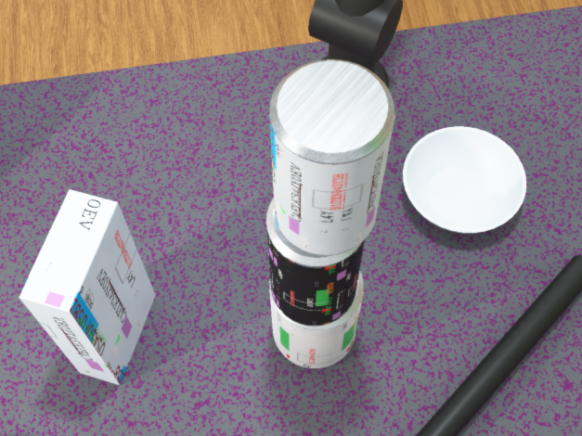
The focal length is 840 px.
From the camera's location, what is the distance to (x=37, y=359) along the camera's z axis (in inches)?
29.26

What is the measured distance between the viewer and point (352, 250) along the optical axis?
1.766ft

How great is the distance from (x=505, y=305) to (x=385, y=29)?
270mm

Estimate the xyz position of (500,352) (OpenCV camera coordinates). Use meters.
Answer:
(0.179, 0.114, 0.720)

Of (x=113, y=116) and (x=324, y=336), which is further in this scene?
(x=113, y=116)

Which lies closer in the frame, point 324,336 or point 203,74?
point 324,336

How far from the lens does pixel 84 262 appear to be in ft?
1.915

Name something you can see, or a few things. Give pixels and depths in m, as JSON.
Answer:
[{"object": "bowl", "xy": [464, 179], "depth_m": 0.819}, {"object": "can", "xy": [329, 154], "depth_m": 0.426}, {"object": "box", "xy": [91, 287], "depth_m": 0.597}]

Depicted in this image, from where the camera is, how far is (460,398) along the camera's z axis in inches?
27.61

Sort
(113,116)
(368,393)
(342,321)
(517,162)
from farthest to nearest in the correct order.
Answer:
(113,116) → (517,162) → (368,393) → (342,321)

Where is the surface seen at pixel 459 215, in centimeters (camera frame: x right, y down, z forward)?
(16.1, -0.2, 80.2)

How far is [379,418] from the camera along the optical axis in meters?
0.718

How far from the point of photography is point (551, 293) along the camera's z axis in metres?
0.744

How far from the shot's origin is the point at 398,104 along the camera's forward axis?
2.837 ft

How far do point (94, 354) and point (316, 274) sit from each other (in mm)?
218

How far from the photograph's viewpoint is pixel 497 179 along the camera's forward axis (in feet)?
2.662

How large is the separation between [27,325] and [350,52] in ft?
1.261

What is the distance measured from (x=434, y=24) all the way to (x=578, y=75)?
3.780 feet
